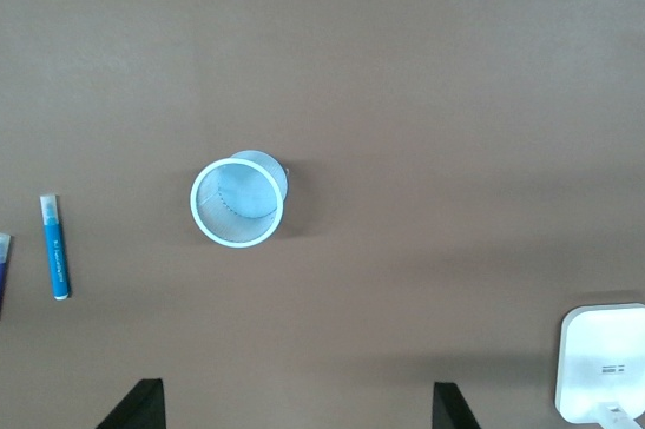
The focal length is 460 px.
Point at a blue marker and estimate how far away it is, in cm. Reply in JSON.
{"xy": [54, 243], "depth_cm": 54.8}
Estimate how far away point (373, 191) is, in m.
0.540
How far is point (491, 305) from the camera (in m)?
0.580
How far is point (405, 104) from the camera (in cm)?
51.3
